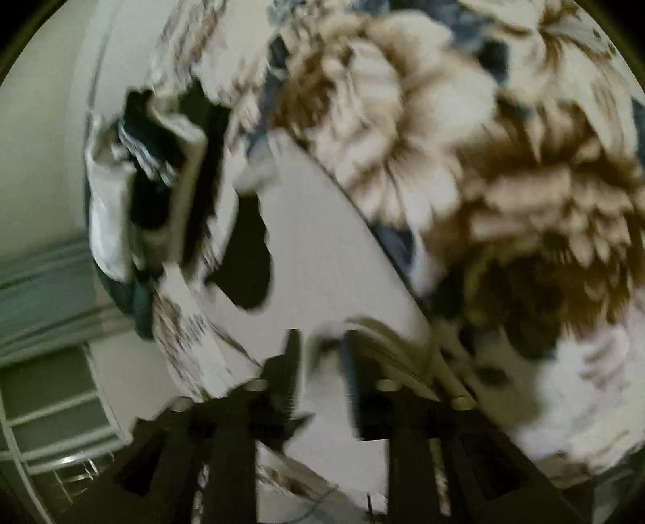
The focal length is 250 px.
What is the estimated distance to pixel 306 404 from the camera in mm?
248

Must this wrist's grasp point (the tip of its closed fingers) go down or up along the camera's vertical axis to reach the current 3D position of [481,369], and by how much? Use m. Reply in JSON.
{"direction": "down", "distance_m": 0.028}

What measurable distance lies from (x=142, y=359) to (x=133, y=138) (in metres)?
1.509

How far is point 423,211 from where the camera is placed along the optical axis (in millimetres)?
135

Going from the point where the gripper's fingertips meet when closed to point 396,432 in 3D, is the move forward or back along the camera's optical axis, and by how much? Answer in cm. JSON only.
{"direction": "back", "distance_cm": 7.2}

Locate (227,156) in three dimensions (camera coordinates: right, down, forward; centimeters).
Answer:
(-10.9, -13.4, 24.8)

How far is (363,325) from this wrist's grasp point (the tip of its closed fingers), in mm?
59

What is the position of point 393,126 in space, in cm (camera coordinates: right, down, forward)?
(4.5, -9.1, 12.9)

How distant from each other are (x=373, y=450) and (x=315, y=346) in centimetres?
13.2

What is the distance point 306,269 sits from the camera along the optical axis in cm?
20.5

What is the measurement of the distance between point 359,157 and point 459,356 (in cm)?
14.9

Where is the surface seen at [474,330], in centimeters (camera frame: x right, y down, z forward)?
(9.5, 3.6, 12.9)

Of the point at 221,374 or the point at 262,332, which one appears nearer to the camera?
the point at 262,332

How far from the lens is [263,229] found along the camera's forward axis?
22.9 centimetres

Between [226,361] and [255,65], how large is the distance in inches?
16.90

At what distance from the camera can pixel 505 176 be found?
0.317 feet

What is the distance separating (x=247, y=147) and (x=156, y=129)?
0.418 feet

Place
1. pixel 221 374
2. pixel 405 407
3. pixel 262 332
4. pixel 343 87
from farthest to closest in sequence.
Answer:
pixel 221 374
pixel 262 332
pixel 343 87
pixel 405 407

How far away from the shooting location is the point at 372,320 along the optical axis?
0.571 ft

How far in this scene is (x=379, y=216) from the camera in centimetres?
15.5

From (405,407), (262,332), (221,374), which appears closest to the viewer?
(405,407)

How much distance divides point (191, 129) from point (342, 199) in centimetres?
20.7

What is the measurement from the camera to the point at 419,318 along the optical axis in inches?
5.93

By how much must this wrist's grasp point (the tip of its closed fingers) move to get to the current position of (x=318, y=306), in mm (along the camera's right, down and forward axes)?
(-4, -7, 78)

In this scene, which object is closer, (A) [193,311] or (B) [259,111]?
(B) [259,111]

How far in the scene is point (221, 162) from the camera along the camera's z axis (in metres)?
0.261
